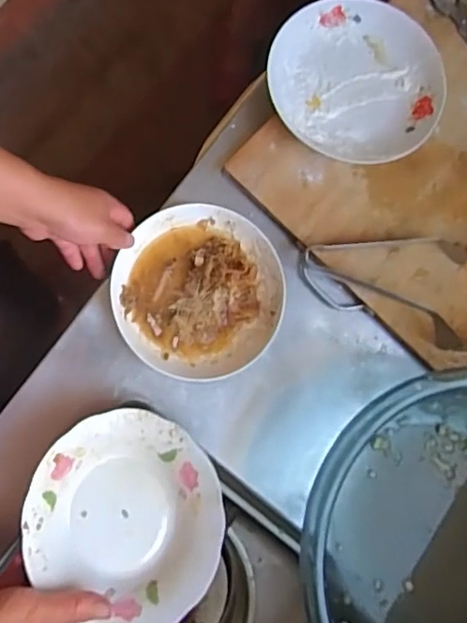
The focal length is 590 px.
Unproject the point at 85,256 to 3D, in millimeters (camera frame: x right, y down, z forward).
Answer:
(-153, -58, 587)

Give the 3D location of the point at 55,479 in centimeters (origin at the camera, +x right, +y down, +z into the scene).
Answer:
(-16.1, 14.5, 53.9)

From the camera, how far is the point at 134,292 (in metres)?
0.60

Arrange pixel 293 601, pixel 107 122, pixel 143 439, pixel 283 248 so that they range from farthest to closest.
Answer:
pixel 107 122 → pixel 293 601 → pixel 283 248 → pixel 143 439

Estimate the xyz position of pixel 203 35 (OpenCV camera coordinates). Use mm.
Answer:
(-74, -698, 1382)

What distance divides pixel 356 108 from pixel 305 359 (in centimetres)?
27.5

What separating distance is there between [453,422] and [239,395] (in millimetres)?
217

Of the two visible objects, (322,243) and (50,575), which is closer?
(50,575)

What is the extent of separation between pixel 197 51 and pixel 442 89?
90.8 cm

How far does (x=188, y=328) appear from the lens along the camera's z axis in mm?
608

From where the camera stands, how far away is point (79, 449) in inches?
21.71

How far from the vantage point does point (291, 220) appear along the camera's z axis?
2.050ft

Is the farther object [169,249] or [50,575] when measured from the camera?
[169,249]

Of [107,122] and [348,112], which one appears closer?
[348,112]

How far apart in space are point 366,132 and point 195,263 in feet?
0.77

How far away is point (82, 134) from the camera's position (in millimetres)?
1307

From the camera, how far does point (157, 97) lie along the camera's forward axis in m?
1.35

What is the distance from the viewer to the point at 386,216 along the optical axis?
2.119ft

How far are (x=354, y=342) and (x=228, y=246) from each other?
0.16m

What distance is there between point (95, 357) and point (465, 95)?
50.2 centimetres

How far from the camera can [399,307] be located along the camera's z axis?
2.107 feet

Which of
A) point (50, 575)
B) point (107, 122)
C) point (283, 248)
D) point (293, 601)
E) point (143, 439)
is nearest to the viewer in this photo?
point (50, 575)

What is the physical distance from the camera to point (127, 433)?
0.57 m
